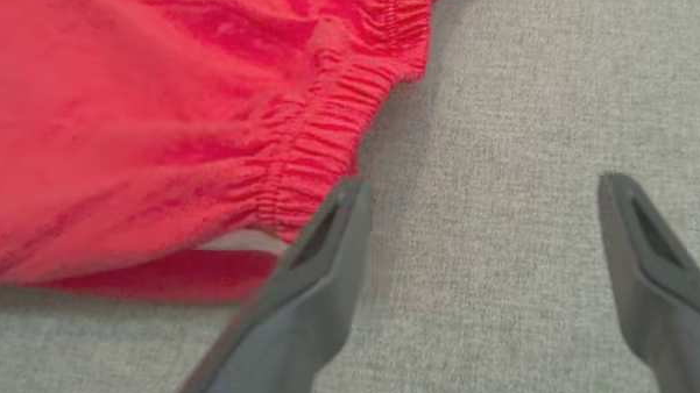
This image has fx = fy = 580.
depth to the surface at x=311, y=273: 88 millimetres
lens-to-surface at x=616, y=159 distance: 172 millimetres
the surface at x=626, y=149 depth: 174 millimetres
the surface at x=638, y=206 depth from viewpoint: 90 millimetres
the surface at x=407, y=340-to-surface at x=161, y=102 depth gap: 44 millimetres
